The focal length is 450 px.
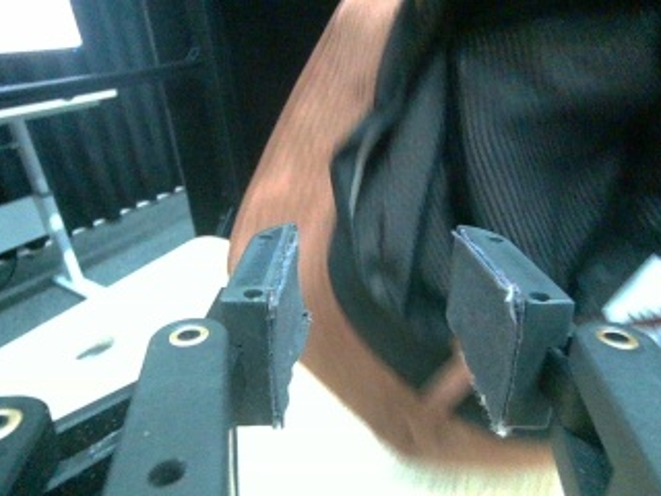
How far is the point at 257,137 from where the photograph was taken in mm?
1493

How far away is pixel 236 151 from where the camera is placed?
1448 mm

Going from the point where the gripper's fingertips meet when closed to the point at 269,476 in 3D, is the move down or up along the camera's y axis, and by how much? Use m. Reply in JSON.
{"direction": "down", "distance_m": 0.156}

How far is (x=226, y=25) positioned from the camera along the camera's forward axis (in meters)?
1.33

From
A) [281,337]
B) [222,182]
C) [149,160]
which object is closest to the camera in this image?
[281,337]

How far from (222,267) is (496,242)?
0.54m

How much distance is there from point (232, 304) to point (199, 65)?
1463 millimetres

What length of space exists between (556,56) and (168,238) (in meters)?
2.11

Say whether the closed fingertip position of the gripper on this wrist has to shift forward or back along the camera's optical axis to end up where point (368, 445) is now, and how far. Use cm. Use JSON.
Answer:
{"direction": "forward", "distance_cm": 22.4}

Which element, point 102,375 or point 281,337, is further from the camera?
point 102,375

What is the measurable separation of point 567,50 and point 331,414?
0.991 feet

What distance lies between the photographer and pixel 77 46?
1490 millimetres

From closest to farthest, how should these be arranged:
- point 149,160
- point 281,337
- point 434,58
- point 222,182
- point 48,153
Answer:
point 281,337
point 434,58
point 222,182
point 48,153
point 149,160

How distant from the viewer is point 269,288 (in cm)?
7.8

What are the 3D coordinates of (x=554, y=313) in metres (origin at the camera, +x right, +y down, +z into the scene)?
(0.037, 0.011, 0.072)

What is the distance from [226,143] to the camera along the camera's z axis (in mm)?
1434

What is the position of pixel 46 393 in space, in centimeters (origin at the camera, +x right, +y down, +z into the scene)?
(-26.0, 13.4, 41.1)

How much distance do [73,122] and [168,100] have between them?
0.89m

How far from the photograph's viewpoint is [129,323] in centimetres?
50.2

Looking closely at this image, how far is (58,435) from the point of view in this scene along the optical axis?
60 millimetres

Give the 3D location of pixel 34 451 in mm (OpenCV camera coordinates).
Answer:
(-35, 24, 52)

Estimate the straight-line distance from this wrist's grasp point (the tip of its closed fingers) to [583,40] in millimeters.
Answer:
146

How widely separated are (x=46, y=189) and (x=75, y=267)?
32.0 centimetres

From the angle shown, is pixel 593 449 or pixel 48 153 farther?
pixel 48 153

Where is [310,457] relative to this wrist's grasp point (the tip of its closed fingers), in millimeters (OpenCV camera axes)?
(-25, 148, 219)

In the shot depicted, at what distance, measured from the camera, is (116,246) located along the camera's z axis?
81.50 inches

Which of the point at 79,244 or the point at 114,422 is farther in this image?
the point at 79,244
